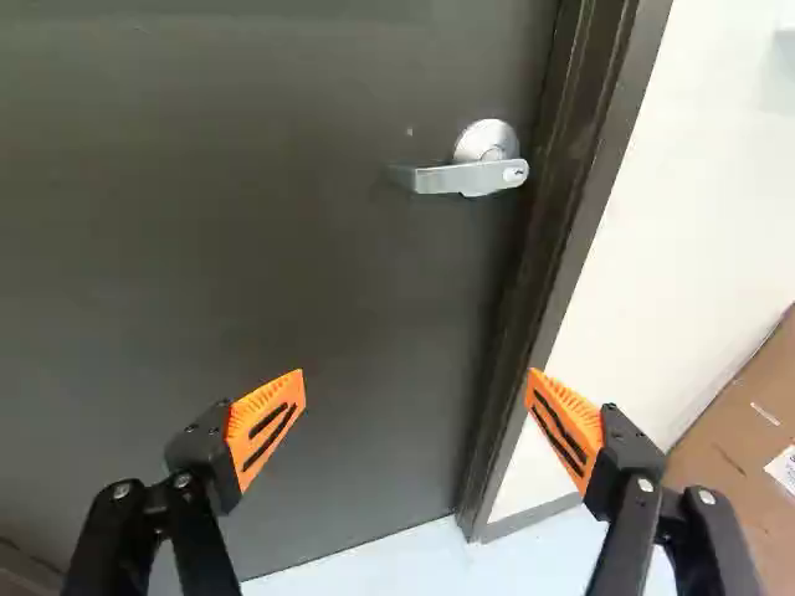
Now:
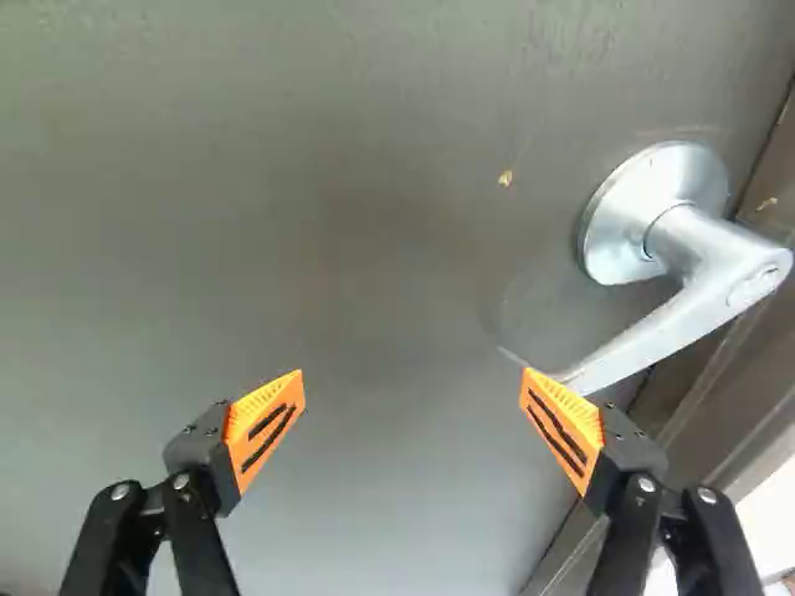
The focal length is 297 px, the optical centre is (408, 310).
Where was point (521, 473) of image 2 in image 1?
[439, 345]
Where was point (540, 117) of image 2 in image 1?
[424, 99]
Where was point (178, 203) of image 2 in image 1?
[231, 128]
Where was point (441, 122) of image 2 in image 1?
[376, 97]
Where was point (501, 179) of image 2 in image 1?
[407, 132]
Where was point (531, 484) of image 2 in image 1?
[446, 356]
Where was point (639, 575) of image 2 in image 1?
on the gripper
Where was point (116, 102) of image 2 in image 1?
[206, 68]
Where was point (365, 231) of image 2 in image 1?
[337, 154]
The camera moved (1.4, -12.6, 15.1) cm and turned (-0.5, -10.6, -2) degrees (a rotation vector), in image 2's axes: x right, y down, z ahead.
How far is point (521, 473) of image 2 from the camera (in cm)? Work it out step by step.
Same point in image 1: (439, 345)
Lens distortion: small
Without the rotation = (439, 345) rotated by (0.5, 10.6, 2) degrees = (495, 346)
Shift in y = 346 - 473 = -127 px
Pixels from centre = 346 - 310 = 36 px
Depth = (focal length * move down - pixels from centre * move ahead) / shift = (297 * (-12.6) - 36 * 15.1) / (-127) = (-3742.2 - 543.6) / (-127) = -4285.8 / (-127) = 33.7 cm
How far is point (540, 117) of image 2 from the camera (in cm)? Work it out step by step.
Same point in image 1: (424, 99)
Lens distortion: small
Without the rotation = (424, 99) rotated by (0.5, 10.6, 2) degrees = (488, 90)
Shift in x = 488 - 540 = -52 px
Pixels from centre = 488 - 408 = 80 px
Depth = (focal length * move right - pixels from centre * move ahead) / shift = (297 * 1.4 - 80 * 15.1) / (-52) = (415.8 - 1208) / (-52) = -792.2 / (-52) = 15.2 cm
